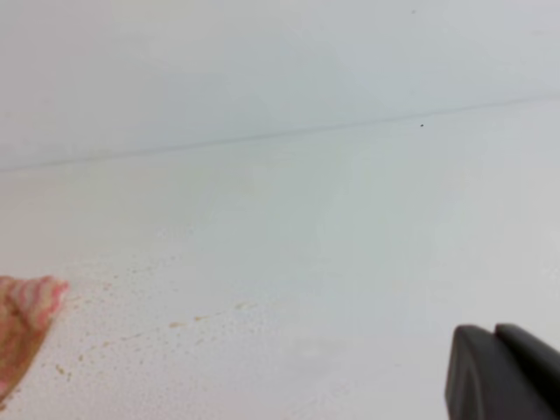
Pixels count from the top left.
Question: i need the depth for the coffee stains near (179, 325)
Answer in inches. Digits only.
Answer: 15.6

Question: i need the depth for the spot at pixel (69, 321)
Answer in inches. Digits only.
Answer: 16.0

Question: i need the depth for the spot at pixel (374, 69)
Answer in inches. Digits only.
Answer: 26.1

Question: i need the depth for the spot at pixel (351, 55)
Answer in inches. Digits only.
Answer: 25.5

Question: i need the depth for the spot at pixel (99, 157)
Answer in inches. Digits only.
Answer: 25.2

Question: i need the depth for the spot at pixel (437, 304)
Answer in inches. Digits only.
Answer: 16.1

